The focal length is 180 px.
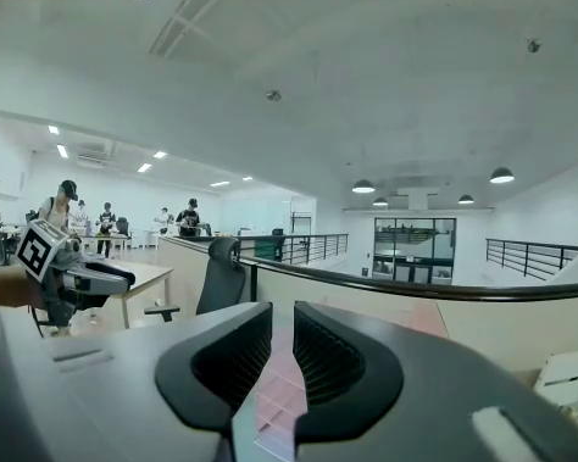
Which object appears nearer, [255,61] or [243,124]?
[255,61]

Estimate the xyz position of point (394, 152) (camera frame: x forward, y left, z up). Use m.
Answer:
(4.261, -2.843, 2.033)

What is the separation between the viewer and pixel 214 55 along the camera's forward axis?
6.037 feet

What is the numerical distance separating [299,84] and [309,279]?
3.067 metres

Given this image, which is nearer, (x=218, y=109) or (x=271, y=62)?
(x=271, y=62)

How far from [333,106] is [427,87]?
1.717m

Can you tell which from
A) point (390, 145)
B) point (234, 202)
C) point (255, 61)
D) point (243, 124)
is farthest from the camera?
point (234, 202)

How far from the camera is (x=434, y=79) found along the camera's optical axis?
6.221 feet

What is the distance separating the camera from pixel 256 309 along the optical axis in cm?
9.4

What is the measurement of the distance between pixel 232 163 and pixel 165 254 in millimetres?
1854

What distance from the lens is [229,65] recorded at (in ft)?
6.711

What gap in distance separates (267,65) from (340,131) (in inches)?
85.48

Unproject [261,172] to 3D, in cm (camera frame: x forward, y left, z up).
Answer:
(350.7, 54.7, 116.6)

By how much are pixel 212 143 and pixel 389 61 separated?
298.9 centimetres

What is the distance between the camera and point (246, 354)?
8.2 centimetres

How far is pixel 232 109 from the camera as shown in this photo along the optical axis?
2.586 meters

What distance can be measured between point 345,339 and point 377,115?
13.608 ft

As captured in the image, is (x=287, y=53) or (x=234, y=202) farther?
(x=234, y=202)

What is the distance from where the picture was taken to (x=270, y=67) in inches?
83.96

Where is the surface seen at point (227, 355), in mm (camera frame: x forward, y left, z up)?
(71, 26, -55)

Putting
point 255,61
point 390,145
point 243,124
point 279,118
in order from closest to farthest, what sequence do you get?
point 255,61 < point 243,124 < point 279,118 < point 390,145

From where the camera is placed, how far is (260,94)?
2703mm

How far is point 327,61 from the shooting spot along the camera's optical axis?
1.991m
